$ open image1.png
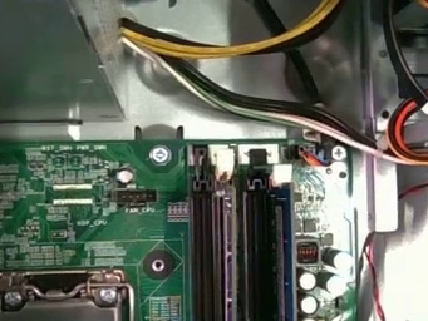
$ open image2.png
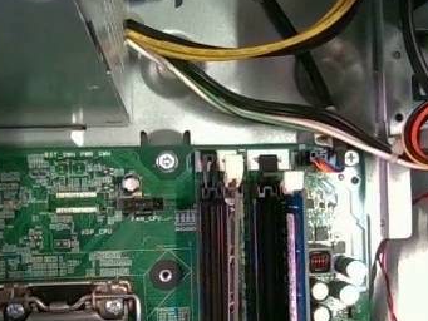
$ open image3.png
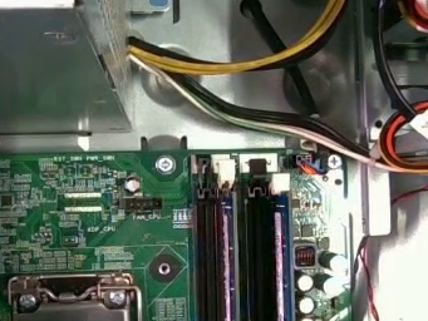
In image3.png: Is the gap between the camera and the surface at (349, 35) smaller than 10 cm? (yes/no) no
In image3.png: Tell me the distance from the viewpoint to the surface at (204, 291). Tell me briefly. Somewhere near 20.3 cm.
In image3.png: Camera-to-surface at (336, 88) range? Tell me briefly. That's 23.0 cm.
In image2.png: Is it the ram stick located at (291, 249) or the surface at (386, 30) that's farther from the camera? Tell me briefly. Probably the surface at (386, 30).
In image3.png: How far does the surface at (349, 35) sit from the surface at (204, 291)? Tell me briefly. Roughly 13.3 cm in a straight line.
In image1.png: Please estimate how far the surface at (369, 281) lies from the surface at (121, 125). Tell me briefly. Roughly 12.6 cm in a straight line.
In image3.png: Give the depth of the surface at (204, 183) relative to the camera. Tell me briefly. The depth is 20.7 cm.
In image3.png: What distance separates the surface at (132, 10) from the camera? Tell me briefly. Looks like 22.1 cm.
